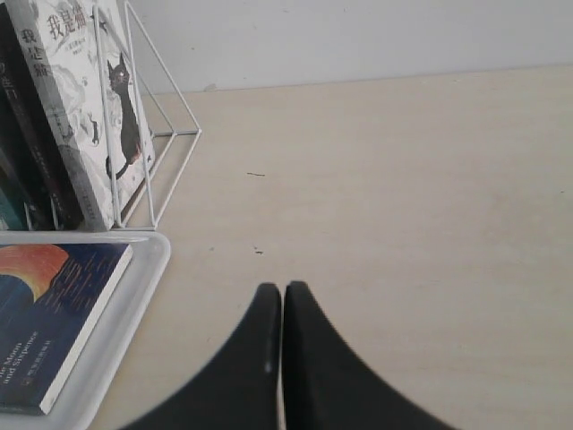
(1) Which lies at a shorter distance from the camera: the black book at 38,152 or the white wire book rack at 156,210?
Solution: The black book.
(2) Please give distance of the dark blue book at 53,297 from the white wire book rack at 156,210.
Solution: 134mm.
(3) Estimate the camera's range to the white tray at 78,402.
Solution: 292mm.
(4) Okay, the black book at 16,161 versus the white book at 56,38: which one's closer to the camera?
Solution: The white book.
